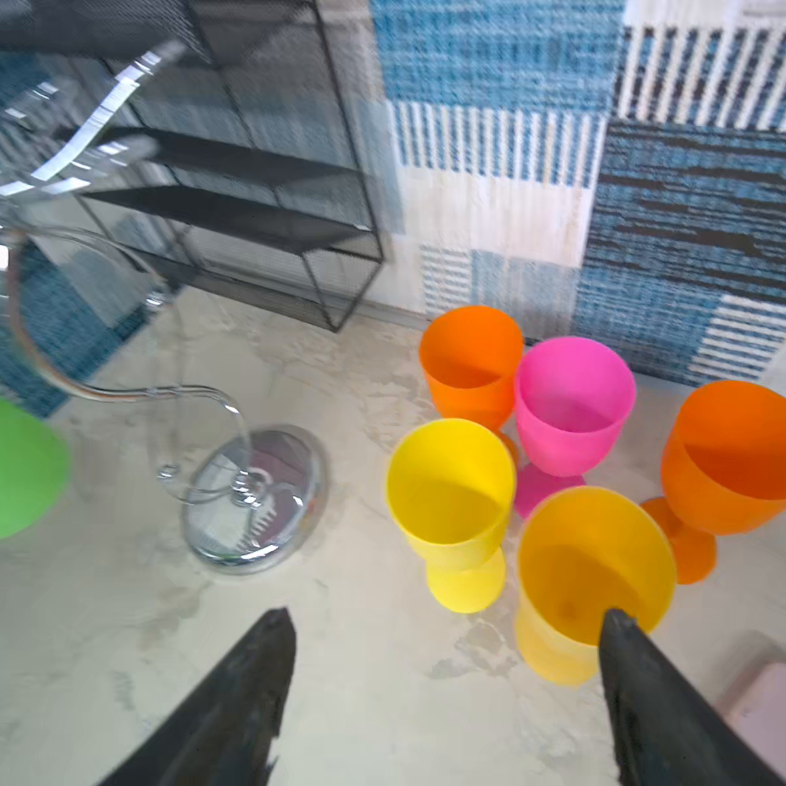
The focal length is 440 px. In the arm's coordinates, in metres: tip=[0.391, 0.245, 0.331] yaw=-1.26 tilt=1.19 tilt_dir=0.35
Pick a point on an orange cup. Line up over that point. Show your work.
Orange cup: pixel (745, 454)
Spot straight below the gripper: (483, 759)
Error right in the image ≈ 0.199 m
Error up in the image ≈ 0.154 m
Image right, in the arm's axes = (cos(yaw), sin(yaw)) = (cos(-1.26), sin(-1.26)) = (0.306, -0.952)
Image up, in the arm's axes = (-sin(yaw), cos(yaw)) = (0.952, 0.306)
Move = error right · image right + error up · image up = 0.199 · (0.306, -0.952) + 0.154 · (0.952, 0.306) = (0.208, -0.142) m
Target = tip + move = (0.391, 0.245) + (0.208, -0.142) = (0.599, 0.103) m
Length of the move = √(0.208² + (-0.142)²) = 0.252 m
Lined up already (within 0.02 m)? 0.252 ≥ 0.02, so no
